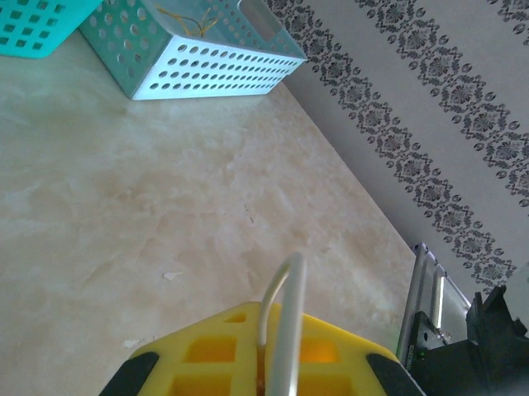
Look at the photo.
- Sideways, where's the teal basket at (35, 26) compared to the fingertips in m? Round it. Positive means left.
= +0.15
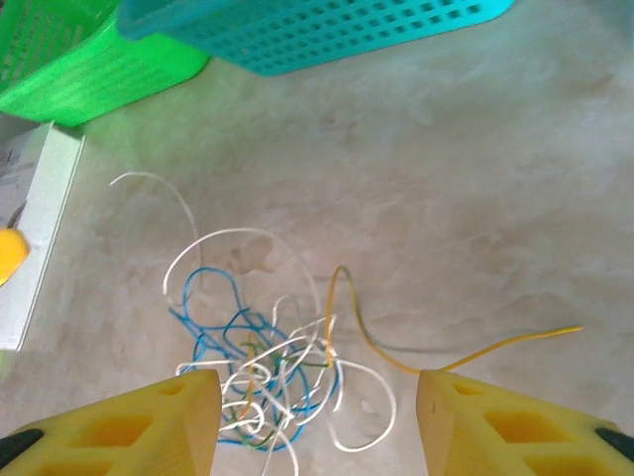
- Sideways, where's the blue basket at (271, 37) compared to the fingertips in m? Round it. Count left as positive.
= +0.03
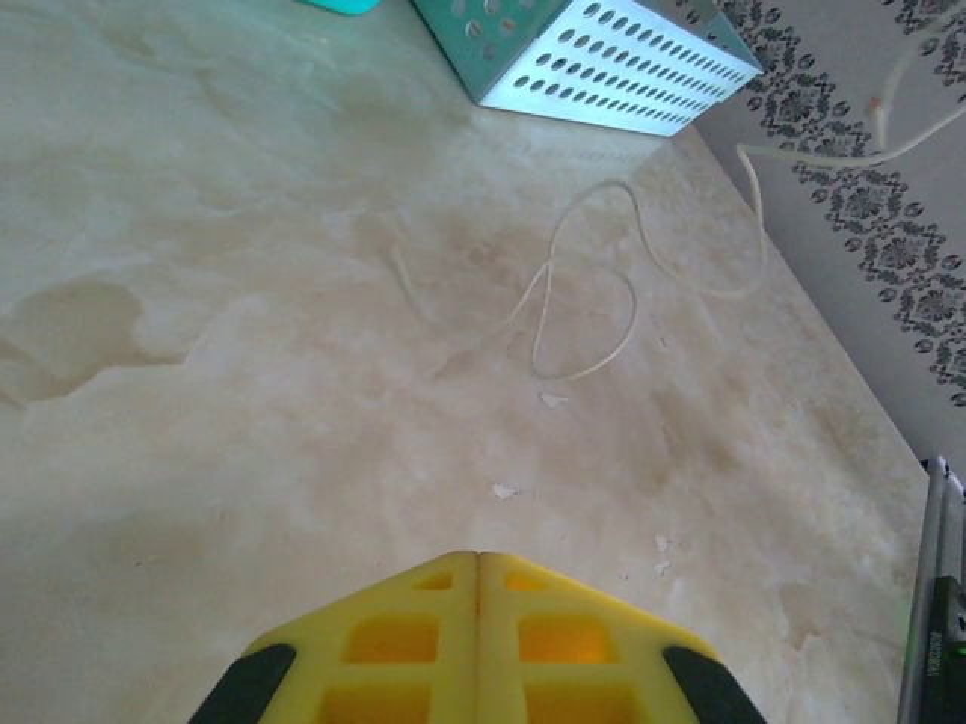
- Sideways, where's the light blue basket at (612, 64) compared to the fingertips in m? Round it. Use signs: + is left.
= -0.07
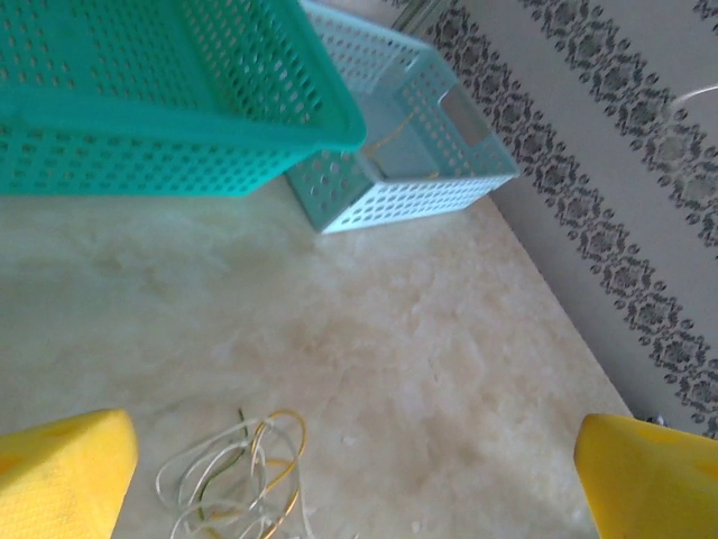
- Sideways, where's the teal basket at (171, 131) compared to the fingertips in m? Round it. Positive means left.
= +0.08
